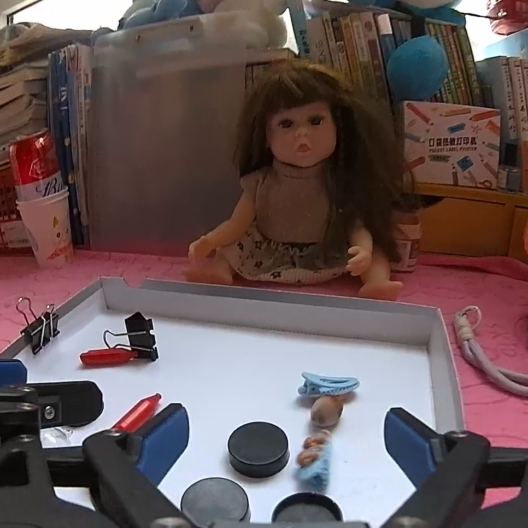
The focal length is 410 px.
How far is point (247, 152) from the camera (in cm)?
40.4
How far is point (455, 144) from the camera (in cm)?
41.9
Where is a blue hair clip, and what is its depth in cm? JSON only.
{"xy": [328, 385], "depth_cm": 25.6}
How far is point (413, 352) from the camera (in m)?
0.30
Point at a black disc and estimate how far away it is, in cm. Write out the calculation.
Position in the image: (259, 449)
Opposite edges: (228, 452), (288, 447)
Size in the image = √((288 − 228)² + (452 − 447)²) = 60 px
Actual size ≈ 3.3 cm
Depth = focal length × actual size / size in the image = 410 × 3.3 / 60 = 22.6 cm
